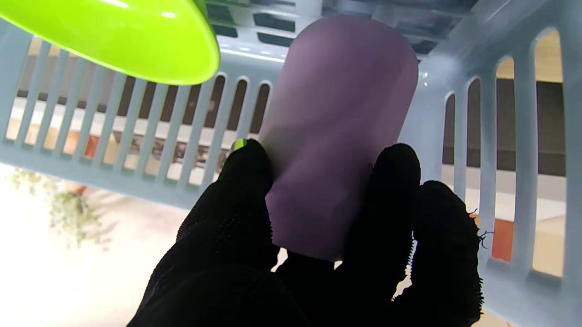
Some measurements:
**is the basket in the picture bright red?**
no, the basket is light blue.

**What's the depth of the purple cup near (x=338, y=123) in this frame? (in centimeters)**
10.4

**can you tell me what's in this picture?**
black-gloved fingers are around a purple cup-like object in a light blue plastic basket, with a bright green container at the upper left.

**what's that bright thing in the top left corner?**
a lime green plastic container

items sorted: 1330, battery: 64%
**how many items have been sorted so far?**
1330 items

